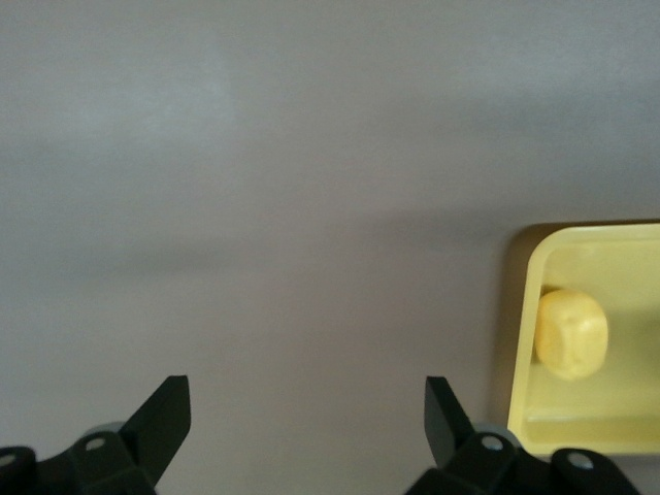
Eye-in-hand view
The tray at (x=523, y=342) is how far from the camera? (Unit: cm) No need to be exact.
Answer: 40cm.
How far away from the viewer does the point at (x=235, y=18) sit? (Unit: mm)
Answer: 335mm.
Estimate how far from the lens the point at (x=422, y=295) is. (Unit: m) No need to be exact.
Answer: 0.41m.
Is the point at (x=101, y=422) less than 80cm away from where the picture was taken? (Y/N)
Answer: Y.
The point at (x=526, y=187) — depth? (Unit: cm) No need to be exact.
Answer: 37cm.
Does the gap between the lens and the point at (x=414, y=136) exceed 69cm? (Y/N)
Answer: N.
